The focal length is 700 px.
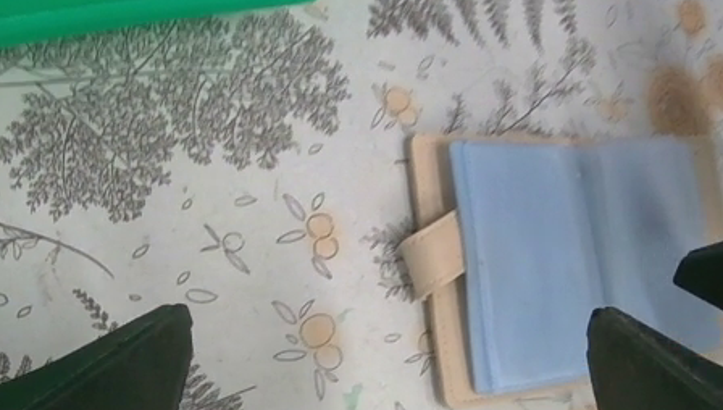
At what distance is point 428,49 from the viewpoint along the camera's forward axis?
284 mm

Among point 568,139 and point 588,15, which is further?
point 588,15

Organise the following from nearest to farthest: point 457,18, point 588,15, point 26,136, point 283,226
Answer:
point 26,136 → point 283,226 → point 457,18 → point 588,15

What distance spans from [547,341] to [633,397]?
0.480 ft

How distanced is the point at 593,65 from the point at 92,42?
0.212 m

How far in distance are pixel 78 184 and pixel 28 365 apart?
0.185ft

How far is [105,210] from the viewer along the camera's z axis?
22.3cm

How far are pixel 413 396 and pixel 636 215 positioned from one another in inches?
5.13

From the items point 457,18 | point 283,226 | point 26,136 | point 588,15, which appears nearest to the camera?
point 26,136

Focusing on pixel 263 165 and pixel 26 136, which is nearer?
pixel 26 136

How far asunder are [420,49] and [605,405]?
0.182m

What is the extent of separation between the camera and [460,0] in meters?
0.296

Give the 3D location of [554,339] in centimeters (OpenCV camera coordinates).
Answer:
(7.5, 5.2, 26.3)

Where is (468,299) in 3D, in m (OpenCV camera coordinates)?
(0.040, 0.035, 0.252)

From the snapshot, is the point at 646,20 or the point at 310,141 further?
the point at 646,20

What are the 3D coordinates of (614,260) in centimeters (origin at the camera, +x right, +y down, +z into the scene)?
(10.6, 2.3, 28.5)

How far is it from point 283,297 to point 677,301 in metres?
0.176

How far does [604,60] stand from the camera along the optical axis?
1.053 ft

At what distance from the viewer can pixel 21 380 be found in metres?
0.102

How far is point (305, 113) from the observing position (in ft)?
0.843

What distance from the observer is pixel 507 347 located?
25.4 cm

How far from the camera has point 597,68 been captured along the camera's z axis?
318 mm

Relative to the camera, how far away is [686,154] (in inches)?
12.80
